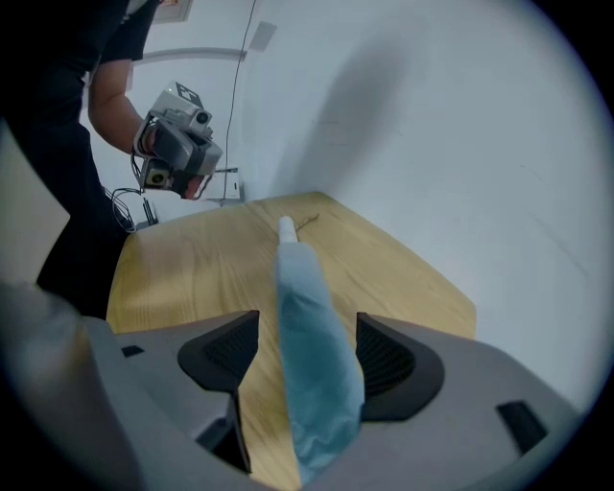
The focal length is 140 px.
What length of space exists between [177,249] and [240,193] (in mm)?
969

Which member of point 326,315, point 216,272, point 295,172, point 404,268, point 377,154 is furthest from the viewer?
point 295,172

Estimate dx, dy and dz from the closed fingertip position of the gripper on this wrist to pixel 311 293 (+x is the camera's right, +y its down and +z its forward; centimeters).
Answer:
(1.0, -0.2, 3.7)

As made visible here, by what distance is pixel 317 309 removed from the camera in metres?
0.13

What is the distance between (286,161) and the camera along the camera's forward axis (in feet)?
2.19

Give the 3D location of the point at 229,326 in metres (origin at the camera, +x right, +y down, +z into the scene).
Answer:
(-0.040, 0.042, 0.062)

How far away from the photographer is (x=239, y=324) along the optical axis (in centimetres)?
6.7

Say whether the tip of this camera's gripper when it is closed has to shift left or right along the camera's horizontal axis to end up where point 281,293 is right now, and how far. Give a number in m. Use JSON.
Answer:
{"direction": "left", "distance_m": 0.021}

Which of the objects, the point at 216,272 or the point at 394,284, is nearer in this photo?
the point at 216,272

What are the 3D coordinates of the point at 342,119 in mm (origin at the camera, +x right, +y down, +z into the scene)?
(105, -384, 360)

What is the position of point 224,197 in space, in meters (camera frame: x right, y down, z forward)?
(-0.620, -0.346, 0.958)

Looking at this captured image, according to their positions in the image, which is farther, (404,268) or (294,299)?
(404,268)

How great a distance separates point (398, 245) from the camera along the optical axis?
1.118 ft

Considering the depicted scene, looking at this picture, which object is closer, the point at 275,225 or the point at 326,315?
the point at 326,315

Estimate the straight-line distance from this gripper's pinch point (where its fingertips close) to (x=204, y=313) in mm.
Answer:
136

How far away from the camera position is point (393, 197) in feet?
1.10

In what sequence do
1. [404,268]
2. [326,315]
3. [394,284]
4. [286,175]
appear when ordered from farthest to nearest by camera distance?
[286,175] > [404,268] > [394,284] > [326,315]

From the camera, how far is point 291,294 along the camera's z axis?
0.14 metres

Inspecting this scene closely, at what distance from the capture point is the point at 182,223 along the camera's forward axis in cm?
27.3

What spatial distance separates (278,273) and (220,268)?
11.4 centimetres

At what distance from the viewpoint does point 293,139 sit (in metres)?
0.57

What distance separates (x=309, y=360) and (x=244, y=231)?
259 millimetres

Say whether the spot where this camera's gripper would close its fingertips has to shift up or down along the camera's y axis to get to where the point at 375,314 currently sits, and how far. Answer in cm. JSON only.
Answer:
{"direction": "down", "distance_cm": 5.2}

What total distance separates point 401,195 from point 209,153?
1.282 feet

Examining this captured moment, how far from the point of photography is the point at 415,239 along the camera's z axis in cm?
31.9

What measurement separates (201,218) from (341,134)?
462 millimetres

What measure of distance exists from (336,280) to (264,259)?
125mm
